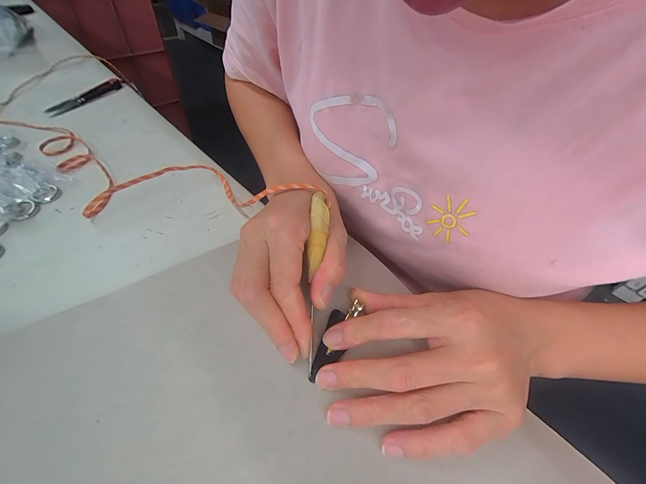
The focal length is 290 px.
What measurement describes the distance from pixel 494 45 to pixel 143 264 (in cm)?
27.9

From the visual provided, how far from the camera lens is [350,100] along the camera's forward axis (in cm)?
20.3

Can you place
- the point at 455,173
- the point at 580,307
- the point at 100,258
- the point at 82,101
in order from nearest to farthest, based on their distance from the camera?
the point at 455,173 → the point at 580,307 → the point at 100,258 → the point at 82,101

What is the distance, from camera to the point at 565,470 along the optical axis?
0.525ft

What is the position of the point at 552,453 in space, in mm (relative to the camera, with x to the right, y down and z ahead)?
(132, 122, 164)

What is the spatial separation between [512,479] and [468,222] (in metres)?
0.144

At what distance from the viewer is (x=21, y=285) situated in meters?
0.220

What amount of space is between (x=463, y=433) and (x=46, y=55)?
853 mm

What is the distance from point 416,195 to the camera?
20.5 cm

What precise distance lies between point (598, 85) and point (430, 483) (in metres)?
0.214

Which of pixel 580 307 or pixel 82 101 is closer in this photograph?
pixel 580 307

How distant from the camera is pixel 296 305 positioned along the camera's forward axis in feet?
0.579

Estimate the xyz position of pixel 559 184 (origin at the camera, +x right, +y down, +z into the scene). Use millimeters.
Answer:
(125, -30, 151)

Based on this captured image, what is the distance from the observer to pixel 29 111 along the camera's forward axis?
0.376 meters

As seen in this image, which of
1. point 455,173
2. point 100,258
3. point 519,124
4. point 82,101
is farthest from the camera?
point 82,101

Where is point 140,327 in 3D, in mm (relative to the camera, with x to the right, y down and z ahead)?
(-128, 60, 201)

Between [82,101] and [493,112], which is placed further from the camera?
[82,101]

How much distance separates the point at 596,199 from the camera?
0.473 feet

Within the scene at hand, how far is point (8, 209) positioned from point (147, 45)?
1.248 metres

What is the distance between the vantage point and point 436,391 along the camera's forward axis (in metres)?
0.157

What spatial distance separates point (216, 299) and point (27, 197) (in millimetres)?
215

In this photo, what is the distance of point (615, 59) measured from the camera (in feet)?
0.406

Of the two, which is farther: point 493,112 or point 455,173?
point 455,173
